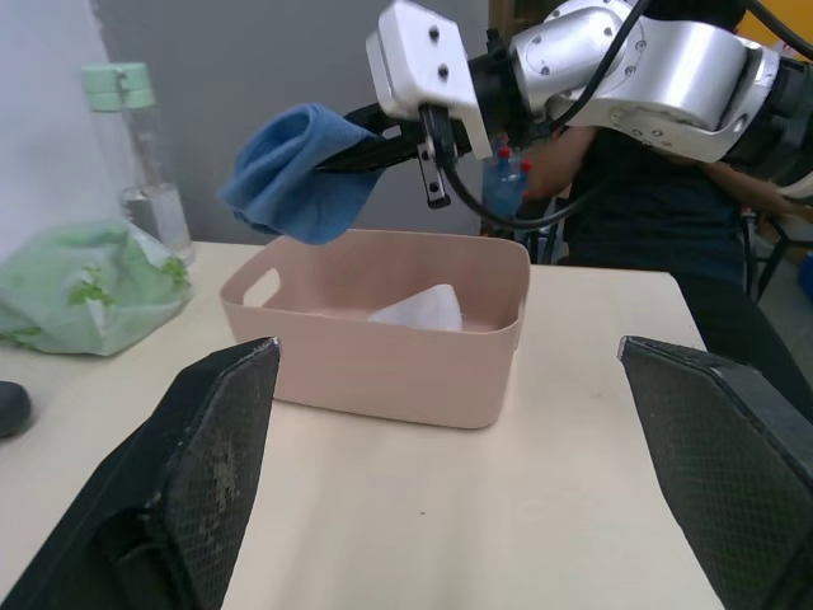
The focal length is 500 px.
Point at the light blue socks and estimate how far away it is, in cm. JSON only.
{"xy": [295, 172], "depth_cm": 27.9}
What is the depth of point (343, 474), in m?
0.36
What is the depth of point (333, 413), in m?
0.41
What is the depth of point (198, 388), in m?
0.07
